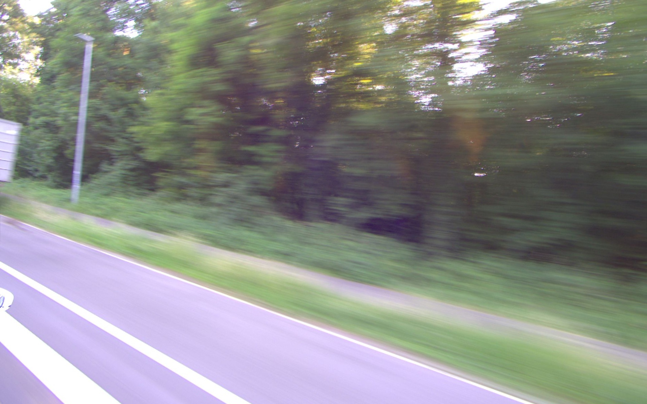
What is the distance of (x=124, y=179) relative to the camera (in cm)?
1796

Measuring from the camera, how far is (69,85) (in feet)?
68.0

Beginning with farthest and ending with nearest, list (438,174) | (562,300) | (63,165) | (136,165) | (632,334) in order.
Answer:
(63,165) > (136,165) > (438,174) > (562,300) > (632,334)

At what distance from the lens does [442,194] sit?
10.2 m

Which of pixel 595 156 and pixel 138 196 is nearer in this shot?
pixel 595 156

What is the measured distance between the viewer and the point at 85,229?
9.12 m

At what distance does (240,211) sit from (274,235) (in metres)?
1.69

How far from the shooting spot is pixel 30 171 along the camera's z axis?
28.1 m

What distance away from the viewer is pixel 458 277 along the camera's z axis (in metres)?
8.48

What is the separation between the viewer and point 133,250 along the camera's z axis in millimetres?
7854

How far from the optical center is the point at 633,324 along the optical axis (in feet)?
20.0

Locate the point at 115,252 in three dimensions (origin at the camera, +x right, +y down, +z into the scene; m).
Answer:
(-4.92, 0.94, 7.82)

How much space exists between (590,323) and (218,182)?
37.0ft

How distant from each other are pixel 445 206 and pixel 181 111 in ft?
36.9

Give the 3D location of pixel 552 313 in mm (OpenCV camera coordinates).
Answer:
(4795, 2076, 7022)

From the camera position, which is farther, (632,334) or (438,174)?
(438,174)

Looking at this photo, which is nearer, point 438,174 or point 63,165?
point 438,174

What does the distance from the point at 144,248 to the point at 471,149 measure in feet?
33.7

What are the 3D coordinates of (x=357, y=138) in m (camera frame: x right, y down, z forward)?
(1.02, -2.22, 10.60)

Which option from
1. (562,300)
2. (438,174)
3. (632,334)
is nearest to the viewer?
(632,334)

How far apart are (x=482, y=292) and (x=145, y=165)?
1937cm

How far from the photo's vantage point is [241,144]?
14850 millimetres

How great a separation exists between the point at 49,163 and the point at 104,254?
2114cm
